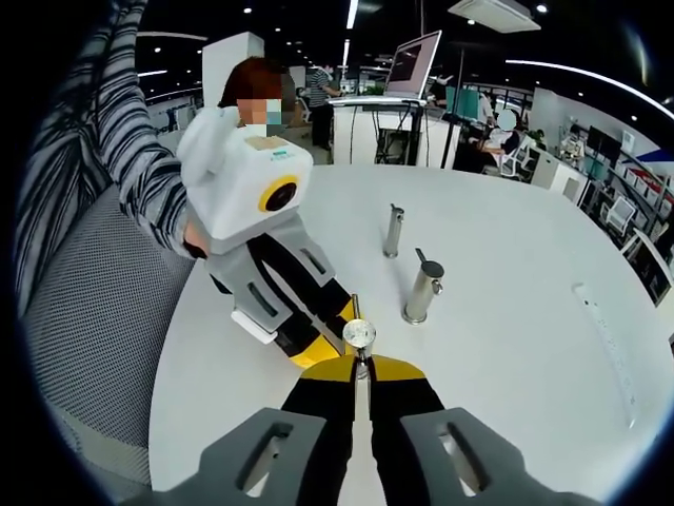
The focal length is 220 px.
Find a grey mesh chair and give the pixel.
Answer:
(95,337)

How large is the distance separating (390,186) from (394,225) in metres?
0.220

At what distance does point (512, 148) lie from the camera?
1.712m

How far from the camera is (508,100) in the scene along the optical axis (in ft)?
10.112

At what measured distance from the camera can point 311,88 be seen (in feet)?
9.009

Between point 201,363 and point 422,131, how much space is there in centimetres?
211.1

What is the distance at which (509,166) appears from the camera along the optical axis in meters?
1.849

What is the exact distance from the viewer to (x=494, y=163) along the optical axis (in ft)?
6.068

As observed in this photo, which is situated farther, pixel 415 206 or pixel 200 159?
pixel 415 206

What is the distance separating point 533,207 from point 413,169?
350 mm

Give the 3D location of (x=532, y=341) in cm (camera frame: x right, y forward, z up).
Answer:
(20.3, 17.4, -9.2)

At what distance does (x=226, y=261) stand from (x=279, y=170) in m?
0.066

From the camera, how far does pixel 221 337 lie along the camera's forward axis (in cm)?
17.8

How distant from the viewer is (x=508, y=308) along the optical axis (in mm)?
210

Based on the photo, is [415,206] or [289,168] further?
[415,206]

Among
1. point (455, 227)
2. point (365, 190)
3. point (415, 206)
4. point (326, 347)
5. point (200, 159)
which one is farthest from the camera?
point (365, 190)

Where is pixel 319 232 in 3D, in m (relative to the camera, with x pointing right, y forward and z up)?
(-0.043, 0.304, 0.036)

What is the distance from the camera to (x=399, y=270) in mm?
254
